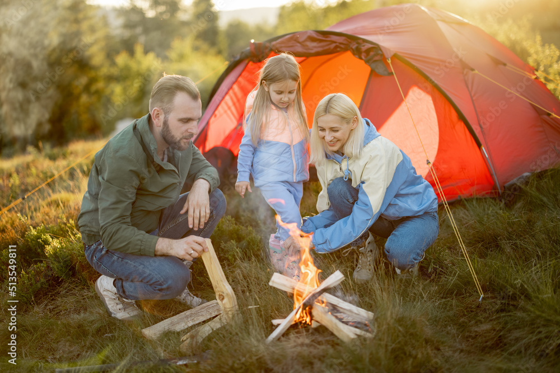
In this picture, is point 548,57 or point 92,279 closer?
point 92,279

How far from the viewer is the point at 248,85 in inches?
171

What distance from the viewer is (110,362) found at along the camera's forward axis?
207cm

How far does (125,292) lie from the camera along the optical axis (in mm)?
2307

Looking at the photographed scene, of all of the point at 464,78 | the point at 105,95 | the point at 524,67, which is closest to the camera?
the point at 464,78

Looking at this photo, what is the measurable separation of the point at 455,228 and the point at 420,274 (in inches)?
19.5

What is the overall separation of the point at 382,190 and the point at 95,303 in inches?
85.2

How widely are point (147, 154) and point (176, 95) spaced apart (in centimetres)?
40

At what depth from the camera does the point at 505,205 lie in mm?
3293

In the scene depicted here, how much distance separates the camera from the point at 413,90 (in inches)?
140

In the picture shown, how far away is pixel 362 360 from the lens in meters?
1.67

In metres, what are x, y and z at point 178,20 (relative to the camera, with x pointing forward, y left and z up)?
(32.47, 9.18, 15.05)

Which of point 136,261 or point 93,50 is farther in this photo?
point 93,50

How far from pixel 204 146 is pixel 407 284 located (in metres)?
2.83

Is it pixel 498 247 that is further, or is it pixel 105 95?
pixel 105 95

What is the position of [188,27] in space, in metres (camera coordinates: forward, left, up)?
(31.75, 8.13, 14.17)

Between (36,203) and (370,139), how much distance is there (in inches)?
161

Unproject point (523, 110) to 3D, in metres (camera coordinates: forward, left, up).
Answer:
(3.75, -2.55, 0.80)

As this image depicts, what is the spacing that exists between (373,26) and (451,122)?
1.50m

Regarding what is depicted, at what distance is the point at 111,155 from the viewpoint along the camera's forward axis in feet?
6.82

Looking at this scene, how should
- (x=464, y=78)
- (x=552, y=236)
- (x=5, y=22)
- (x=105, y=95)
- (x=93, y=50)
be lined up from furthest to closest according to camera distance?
(x=105, y=95) > (x=93, y=50) > (x=5, y=22) > (x=464, y=78) > (x=552, y=236)

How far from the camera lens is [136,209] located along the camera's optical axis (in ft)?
7.58

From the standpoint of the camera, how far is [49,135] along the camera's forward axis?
635 inches
